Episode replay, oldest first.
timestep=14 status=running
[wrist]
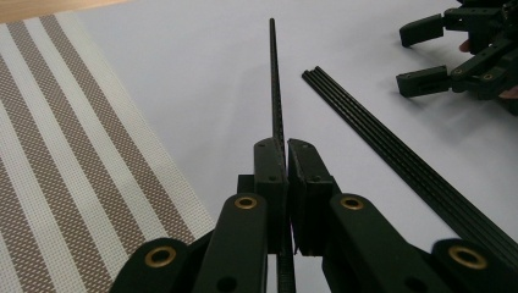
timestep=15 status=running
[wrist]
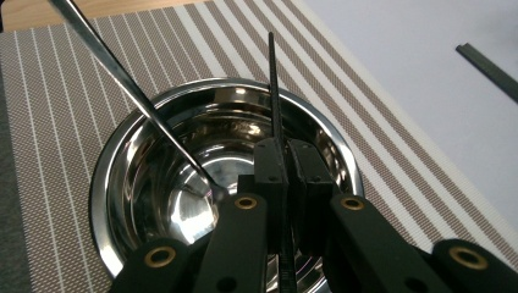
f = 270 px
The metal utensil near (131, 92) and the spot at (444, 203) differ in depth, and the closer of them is the metal utensil near (131, 92).
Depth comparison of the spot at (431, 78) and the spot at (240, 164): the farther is the spot at (431, 78).
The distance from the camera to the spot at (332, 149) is 16 centimetres.
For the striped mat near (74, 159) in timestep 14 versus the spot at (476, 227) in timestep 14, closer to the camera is the striped mat near (74, 159) in timestep 14.
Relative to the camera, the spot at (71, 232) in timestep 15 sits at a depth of 16 centimetres.
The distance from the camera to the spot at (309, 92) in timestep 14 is 24 centimetres.
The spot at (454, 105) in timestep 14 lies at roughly 27 centimetres from the camera.
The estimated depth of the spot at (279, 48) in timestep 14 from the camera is 26 centimetres.
